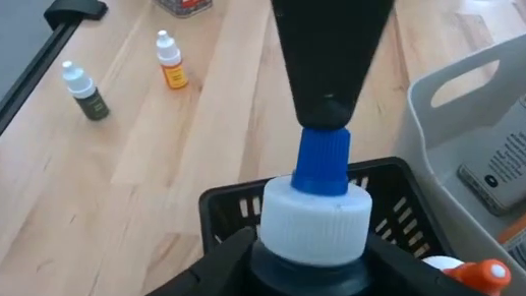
[request] If you packed items into a bag while scanning the picture left to right, would the white cap at [313, 225] go in after the white-capped dropper bottle at [80, 84]?
[reply] Yes
[request] Horizontally speaking, is the white-capped dropper bottle at [80, 84] between the white cap at [313, 225] and the left edge of the image?
[reply] Yes
[request] A rangefinder aimed at the white-capped dropper bottle at [80, 84] accidentally measured the white cap at [313, 225] instead. Is the resulting reading for the white-capped dropper bottle at [80, 84] too high or too low?
[reply] Too low
[request] Would a student be correct in claiming the camera is closer to the white-capped dropper bottle at [80, 84] than to the white cap at [313, 225]?
[reply] No
